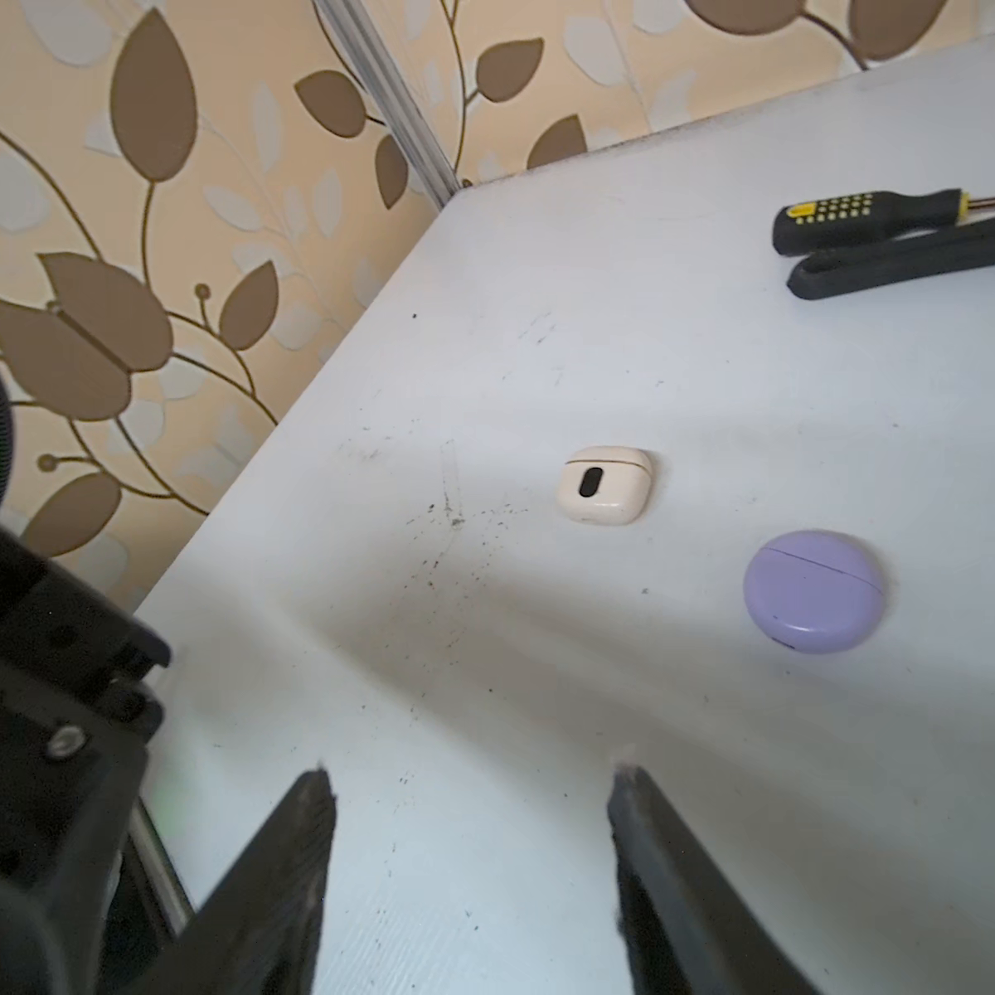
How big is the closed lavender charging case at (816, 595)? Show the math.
Real span ≈ 4.8 cm
Edge pixels: (816, 531), (816, 653)
Span in the image = 653 - 531 = 122 px
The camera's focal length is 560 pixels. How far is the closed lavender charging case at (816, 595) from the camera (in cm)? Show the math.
Distance from the camera = focal length × real span / span in the image = 560 × 4.8 / 122 = 22.0 cm
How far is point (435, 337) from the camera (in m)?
0.563
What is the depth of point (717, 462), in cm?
30.8
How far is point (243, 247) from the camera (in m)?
0.657
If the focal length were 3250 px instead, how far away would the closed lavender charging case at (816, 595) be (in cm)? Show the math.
Distance from the camera = focal length × real span / span in the image = 3250 × 4.8 / 122 = 127.9 cm
